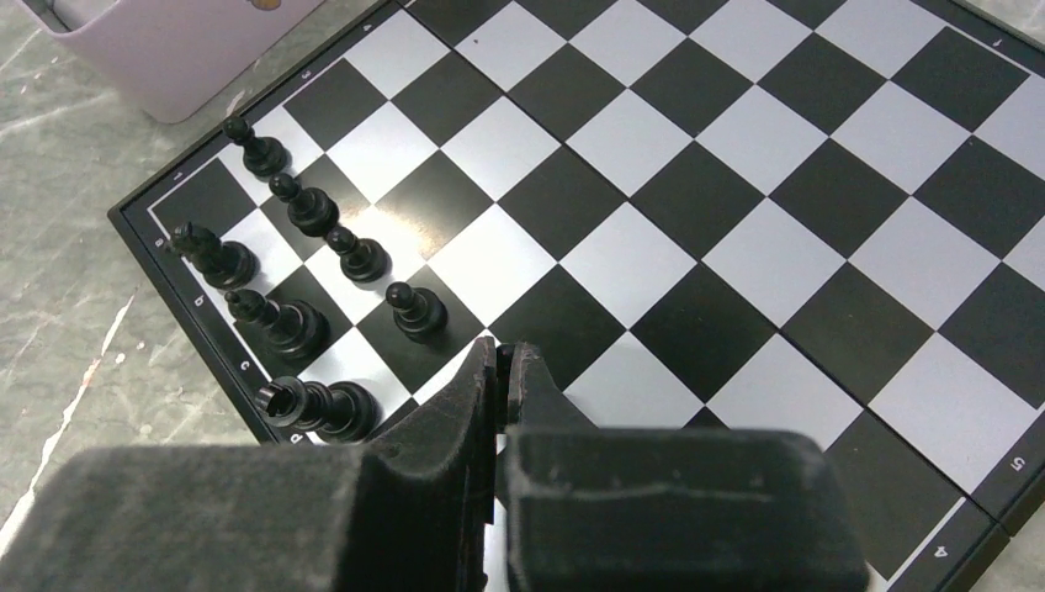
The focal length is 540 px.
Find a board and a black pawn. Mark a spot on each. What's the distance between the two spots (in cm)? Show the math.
Board: pixel (705, 194), depth ~ 17.8 cm
Black pawn: pixel (364, 258), depth ~ 17.6 cm
Gap across the image ~ 11.5 cm
Depth gap = 17.8 - 17.6 = 0.2 cm
Total distance = sqrt(gap across the image**2 + depth gap**2) = sqrt(11.5**2 + 0.2**2) = 11.5 cm
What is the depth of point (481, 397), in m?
0.11
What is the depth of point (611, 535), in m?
0.03
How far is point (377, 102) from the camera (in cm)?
20.5
